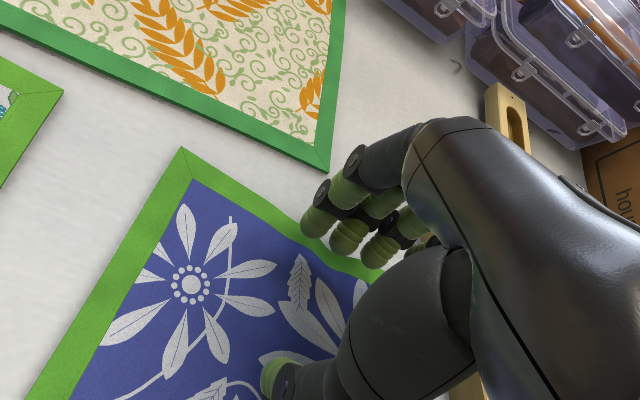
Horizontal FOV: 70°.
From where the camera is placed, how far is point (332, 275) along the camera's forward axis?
0.736 feet

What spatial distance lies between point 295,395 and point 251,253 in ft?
0.26

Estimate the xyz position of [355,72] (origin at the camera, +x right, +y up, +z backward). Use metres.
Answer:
(0.024, 0.086, -0.309)

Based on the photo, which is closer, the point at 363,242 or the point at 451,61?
the point at 363,242

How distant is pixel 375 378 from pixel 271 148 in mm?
156

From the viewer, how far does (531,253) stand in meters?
0.08

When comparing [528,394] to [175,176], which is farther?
[175,176]

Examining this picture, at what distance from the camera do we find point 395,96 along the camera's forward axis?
1.065 feet

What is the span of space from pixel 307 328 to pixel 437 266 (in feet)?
0.41

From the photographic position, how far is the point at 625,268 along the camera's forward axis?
0.07m

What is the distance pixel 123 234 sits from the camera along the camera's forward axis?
18.2cm

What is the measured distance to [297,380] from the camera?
144 millimetres

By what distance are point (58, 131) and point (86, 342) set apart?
8.5cm

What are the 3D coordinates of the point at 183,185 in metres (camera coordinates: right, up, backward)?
(-0.060, 0.006, -0.201)

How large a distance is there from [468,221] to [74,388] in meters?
0.14

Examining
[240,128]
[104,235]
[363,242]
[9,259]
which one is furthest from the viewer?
[363,242]

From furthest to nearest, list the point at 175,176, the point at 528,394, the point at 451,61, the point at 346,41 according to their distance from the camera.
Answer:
the point at 451,61, the point at 346,41, the point at 175,176, the point at 528,394

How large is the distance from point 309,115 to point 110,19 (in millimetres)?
111

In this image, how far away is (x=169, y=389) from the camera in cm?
16.8

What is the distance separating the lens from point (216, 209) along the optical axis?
0.676ft

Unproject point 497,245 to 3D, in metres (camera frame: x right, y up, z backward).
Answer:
(0.034, -0.009, -0.088)

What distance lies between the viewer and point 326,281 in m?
0.22

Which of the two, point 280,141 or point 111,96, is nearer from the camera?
point 111,96
